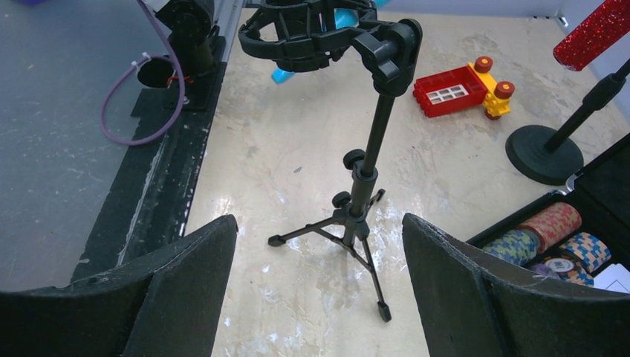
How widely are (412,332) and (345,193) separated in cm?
17.1

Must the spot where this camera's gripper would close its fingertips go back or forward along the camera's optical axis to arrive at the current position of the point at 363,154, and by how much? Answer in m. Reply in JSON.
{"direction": "forward", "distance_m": 0.126}

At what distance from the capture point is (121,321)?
61 mm

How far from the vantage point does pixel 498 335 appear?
71 mm

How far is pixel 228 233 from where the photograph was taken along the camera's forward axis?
13.4 cm

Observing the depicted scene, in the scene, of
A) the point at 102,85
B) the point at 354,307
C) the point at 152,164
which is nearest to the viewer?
the point at 354,307

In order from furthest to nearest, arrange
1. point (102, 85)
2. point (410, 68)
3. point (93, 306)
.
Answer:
point (102, 85) > point (410, 68) > point (93, 306)

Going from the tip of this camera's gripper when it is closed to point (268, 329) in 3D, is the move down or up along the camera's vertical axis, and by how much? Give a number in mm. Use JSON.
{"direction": "down", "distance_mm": 134}

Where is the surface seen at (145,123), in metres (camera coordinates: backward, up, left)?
(-0.499, 0.092, 0.274)

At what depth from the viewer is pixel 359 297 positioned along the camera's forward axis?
373 mm

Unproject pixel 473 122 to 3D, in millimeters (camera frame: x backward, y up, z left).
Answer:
(-533, 101, -254)

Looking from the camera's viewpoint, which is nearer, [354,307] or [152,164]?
[354,307]

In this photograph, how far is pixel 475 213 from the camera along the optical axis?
0.438 meters

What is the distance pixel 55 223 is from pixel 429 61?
2.138ft

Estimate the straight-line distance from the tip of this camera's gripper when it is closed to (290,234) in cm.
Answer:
23.6

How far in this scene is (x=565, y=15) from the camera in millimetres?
733

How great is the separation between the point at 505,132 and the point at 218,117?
46.9 centimetres

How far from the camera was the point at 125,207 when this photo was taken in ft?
1.373

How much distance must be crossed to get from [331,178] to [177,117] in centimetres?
26.8

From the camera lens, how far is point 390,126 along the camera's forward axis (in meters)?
0.523

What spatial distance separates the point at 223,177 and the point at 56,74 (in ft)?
1.253

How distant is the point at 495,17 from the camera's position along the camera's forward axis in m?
0.717

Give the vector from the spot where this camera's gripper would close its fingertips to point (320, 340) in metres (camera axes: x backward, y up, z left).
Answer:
(-0.198, -0.143, -0.001)

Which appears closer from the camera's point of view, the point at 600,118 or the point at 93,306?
the point at 93,306

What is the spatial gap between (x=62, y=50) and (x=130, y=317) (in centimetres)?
73.8

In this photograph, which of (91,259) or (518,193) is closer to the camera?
(91,259)

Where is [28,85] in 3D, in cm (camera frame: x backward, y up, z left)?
(-53.5, 16.3, 49.1)
